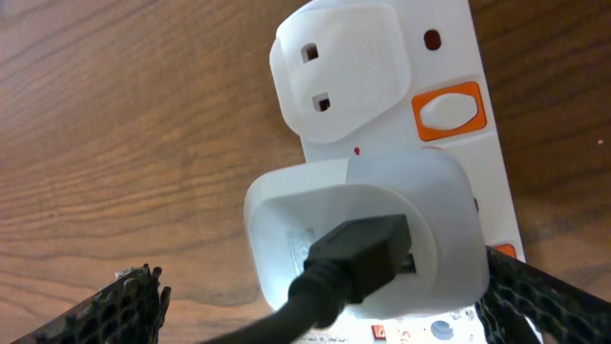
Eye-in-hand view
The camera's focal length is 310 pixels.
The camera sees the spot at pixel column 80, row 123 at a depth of 8.3 inches.
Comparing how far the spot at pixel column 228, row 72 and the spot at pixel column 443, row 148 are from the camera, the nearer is the spot at pixel column 443, row 148.
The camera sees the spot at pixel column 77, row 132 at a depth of 8.3 inches.
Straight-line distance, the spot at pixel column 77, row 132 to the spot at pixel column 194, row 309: 5.7 inches.
